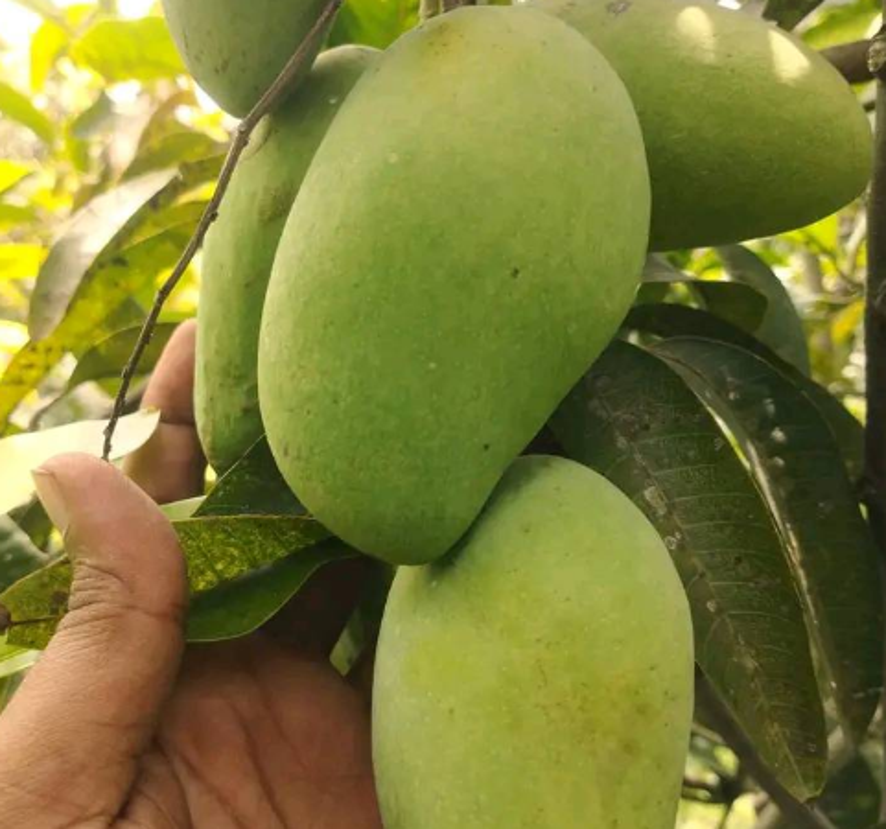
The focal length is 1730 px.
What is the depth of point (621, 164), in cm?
33.0
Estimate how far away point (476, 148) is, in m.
0.322
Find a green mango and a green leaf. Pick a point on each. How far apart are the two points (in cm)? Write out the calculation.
Green mango: pixel (255, 253), depth: about 36.2 cm
Green leaf: pixel (710, 549), depth: about 37.3 cm
Offset across the image: about 11.6 cm
Depth offset = 37.3 - 36.2 = 1.1 cm
Total distance = sqrt(offset across the image^2 + depth offset^2) = sqrt(11.6^2 + 1.1^2) = 11.7 cm
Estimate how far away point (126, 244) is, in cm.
48.2
